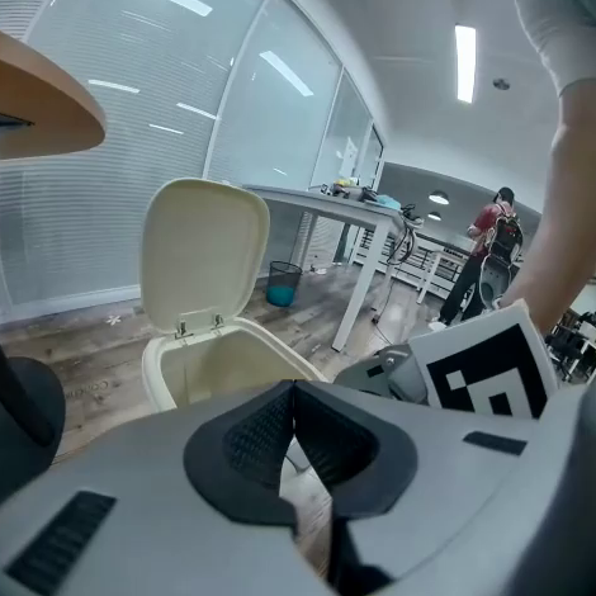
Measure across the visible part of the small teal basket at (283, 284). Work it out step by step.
True size ~ 20.3 cm
Opposite edges: (268, 281), (297, 287)
Size in the image = sqrt((297 - 268)**2 + (287 - 281)**2) = 30 px
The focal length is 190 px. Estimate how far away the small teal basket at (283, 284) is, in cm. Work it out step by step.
Distance from the camera = focal length * true size / size in the image = 190 * 20.3 / 30 = 128.6 cm
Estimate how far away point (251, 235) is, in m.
0.302
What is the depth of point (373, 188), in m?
3.002
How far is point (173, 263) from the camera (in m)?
0.237
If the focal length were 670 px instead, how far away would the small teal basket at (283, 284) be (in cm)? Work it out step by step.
Distance from the camera = focal length * true size / size in the image = 670 * 20.3 / 30 = 453.4 cm
